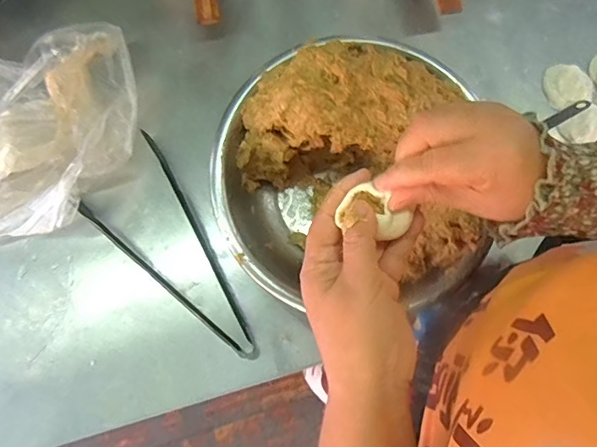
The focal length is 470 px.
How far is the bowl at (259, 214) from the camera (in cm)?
49.5
